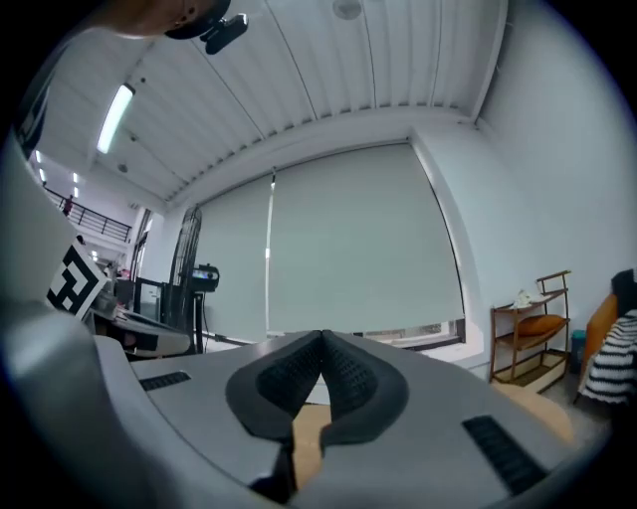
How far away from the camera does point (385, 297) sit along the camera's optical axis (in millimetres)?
1182

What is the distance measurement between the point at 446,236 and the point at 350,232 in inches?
35.96

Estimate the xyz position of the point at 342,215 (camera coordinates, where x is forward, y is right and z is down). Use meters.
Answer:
(1.480, 0.214, -0.403)

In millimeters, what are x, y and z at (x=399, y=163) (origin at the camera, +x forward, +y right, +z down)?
(1466, 898, -1059)

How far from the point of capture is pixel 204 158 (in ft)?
5.985

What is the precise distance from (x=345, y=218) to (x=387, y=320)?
1017 millimetres

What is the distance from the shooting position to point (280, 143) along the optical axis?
64.71 inches

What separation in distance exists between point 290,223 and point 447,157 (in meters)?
1.834

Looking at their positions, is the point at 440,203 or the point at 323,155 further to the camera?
the point at 323,155

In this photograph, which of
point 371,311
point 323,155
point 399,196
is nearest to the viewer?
point 371,311

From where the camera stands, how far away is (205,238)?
203.6 centimetres

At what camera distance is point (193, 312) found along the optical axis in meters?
1.472

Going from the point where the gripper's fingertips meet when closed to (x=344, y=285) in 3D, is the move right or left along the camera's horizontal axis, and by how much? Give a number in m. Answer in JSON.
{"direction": "right", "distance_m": 0.211}

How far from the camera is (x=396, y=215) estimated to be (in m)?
1.332

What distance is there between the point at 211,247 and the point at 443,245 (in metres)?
2.839

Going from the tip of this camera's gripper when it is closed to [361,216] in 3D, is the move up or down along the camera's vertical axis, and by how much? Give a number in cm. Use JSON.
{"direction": "up", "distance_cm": 43.6}

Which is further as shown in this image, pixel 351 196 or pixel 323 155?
pixel 323 155

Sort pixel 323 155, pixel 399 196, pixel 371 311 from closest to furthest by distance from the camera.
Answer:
pixel 371 311 < pixel 399 196 < pixel 323 155

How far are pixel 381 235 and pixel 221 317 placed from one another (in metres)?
2.044

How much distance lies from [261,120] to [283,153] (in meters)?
0.545

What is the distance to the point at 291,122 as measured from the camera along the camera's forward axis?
159.0cm

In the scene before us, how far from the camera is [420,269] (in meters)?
1.157

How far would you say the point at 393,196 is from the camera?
4.552 ft

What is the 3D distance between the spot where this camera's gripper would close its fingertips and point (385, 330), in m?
1.278

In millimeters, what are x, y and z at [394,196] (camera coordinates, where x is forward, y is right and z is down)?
(1384, 740, -598)

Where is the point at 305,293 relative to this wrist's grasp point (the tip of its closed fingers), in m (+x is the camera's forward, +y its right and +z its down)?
(1.272, -0.148, 0.310)

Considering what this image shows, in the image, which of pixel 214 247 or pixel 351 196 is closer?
pixel 351 196
